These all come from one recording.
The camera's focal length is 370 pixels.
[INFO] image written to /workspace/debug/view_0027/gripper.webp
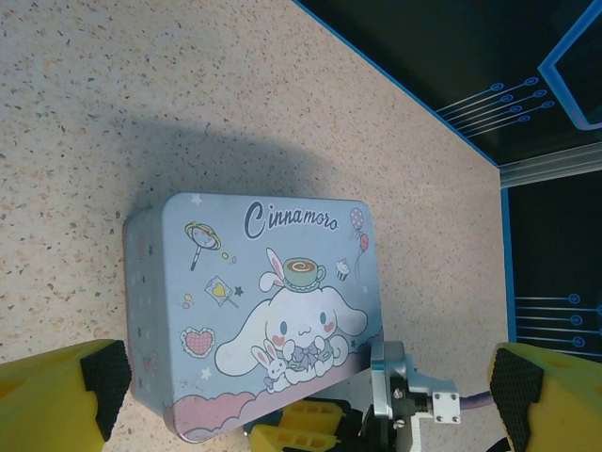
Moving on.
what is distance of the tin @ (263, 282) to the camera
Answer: approximately 22.1cm
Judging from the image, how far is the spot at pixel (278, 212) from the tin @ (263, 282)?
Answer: approximately 4.6cm
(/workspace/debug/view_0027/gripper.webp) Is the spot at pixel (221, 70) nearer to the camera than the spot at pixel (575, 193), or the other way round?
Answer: the spot at pixel (221, 70)
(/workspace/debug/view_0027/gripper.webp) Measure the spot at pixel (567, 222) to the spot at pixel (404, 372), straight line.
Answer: approximately 63.3cm
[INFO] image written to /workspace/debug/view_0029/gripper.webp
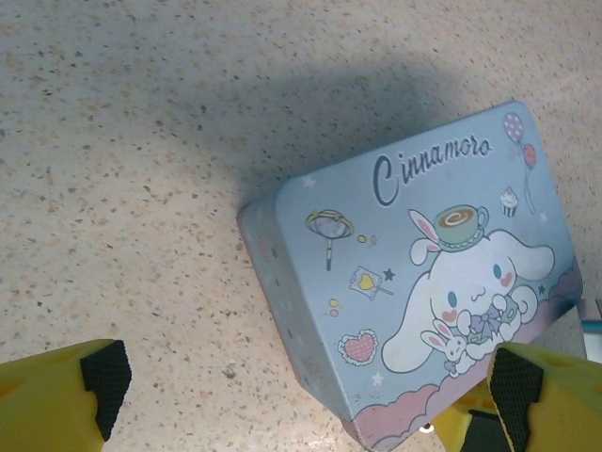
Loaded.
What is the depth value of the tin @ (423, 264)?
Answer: approximately 17.5cm
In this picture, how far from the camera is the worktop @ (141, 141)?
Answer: approximately 20.2cm
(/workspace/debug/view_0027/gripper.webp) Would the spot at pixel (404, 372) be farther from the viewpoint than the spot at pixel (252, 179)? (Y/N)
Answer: N
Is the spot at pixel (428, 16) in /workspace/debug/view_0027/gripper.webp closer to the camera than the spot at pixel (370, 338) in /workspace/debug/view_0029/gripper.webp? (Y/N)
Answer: N
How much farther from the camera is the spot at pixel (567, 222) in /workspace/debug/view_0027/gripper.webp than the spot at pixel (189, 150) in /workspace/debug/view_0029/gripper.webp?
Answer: 46.8cm
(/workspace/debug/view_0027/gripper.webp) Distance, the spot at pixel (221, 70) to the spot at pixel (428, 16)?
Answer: approximately 26.5cm
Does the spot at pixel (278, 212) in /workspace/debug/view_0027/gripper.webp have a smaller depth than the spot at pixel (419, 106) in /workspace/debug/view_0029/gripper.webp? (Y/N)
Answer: Y
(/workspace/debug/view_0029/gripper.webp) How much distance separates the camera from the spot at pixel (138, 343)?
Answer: approximately 19.3cm
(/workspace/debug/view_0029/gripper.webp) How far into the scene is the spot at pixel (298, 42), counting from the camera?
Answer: approximately 24.4cm
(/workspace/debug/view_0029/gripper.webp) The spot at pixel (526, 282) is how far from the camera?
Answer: approximately 20.2cm
